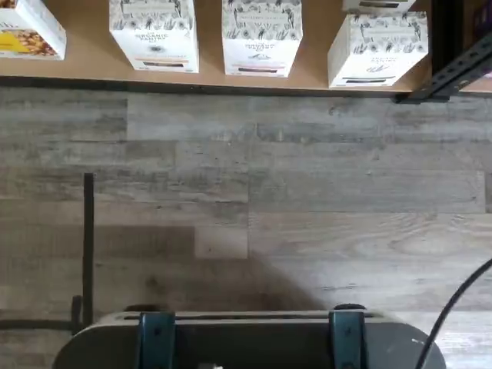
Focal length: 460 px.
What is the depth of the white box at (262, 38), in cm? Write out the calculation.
Actual size ≈ 12.0 cm
Endpoints: (222, 38), (301, 38)
Apparent size = 301 − 222 = 79 px
Distance = focal length × actual size ÷ apparent size = 460 × 12.0 ÷ 79 = 69.9 cm
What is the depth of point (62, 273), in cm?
91.2
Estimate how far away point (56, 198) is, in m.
0.921
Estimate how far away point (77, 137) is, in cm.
93.1
